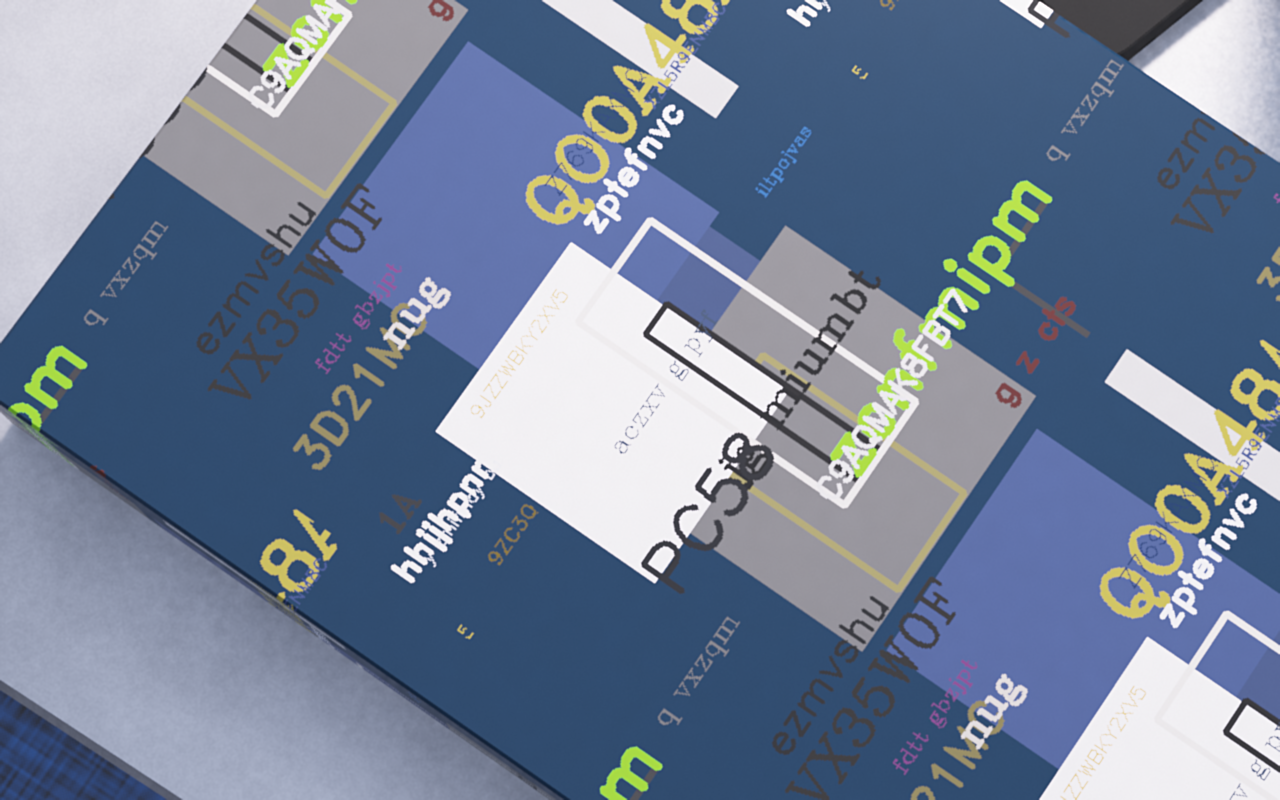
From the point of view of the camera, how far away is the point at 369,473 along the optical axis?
65.8 centimetres

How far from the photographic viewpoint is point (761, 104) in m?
0.674

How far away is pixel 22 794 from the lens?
1.558m

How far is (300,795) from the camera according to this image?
0.699 meters

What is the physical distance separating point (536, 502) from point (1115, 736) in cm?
13.3

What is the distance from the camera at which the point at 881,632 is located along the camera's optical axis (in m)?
0.656

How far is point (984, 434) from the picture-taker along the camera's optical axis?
66.3 centimetres

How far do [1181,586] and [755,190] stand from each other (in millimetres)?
125

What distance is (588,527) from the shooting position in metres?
0.657

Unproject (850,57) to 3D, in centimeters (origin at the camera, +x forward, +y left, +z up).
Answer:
(67.7, -4.6, 7.5)

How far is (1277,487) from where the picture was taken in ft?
2.177

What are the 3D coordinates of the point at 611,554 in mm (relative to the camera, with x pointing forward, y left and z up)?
(657, 6, -33)

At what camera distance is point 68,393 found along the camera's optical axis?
2.162 feet

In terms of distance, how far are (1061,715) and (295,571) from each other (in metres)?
0.166

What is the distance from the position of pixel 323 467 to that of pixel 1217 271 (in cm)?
19.9

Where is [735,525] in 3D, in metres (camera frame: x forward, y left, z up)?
(0.659, -0.020, -0.027)

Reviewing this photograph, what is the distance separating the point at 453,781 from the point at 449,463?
85 mm

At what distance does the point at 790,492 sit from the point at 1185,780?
0.103 metres
